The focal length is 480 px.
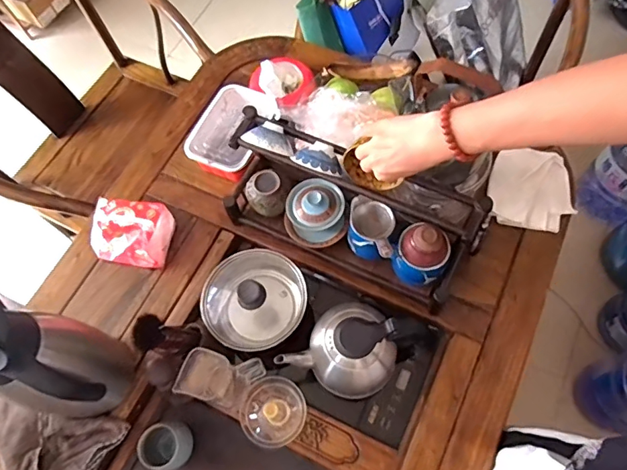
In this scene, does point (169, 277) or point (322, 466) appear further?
point (169, 277)

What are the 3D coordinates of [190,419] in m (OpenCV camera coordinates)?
(-0.193, 0.291, 0.761)

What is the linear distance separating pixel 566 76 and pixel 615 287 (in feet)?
4.738

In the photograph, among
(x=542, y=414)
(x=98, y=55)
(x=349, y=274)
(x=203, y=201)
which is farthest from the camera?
(x=98, y=55)

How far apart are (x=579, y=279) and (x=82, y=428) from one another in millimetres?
1507

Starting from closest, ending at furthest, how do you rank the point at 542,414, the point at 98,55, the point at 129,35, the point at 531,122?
the point at 531,122, the point at 542,414, the point at 129,35, the point at 98,55

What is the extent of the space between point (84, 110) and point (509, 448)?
140.4 cm

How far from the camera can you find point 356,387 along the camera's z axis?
2.377ft

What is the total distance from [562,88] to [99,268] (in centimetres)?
78.0

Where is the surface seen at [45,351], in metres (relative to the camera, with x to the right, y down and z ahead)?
(-0.325, 0.142, 0.591)

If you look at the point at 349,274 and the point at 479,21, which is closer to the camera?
the point at 349,274

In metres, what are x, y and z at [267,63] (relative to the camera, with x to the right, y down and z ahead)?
(-0.091, -0.343, 0.960)

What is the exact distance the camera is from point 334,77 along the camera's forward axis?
94.4cm

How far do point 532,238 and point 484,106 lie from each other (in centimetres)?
45.1

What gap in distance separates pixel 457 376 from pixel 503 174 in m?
0.375

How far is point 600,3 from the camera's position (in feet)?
6.863

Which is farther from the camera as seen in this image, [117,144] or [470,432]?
[117,144]

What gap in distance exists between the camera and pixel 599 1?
2090mm

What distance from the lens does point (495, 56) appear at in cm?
112.6

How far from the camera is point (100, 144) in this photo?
142.3cm

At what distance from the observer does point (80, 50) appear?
7.709ft

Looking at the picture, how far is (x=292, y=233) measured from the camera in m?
0.820

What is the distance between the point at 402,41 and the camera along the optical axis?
3.780ft
